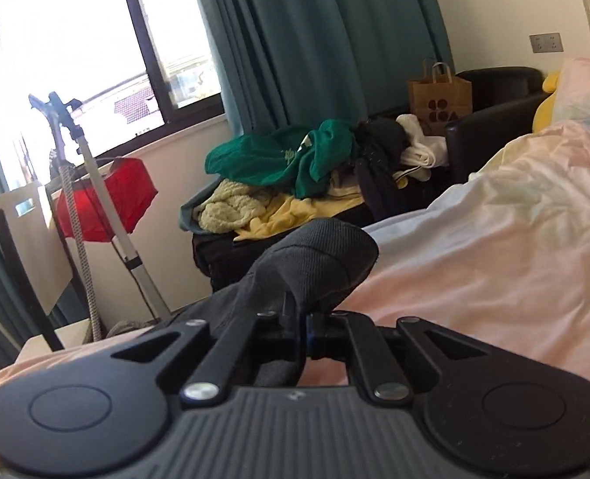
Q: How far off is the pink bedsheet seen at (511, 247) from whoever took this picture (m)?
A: Roughly 0.329m.
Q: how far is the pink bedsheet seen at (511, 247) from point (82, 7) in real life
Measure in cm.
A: Roughly 201.6cm.
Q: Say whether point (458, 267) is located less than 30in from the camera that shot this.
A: Yes.
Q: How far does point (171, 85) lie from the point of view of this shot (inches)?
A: Roughly 55.2in.
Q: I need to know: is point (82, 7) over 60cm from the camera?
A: Yes.
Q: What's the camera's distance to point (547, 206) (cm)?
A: Roughly 35.3cm.
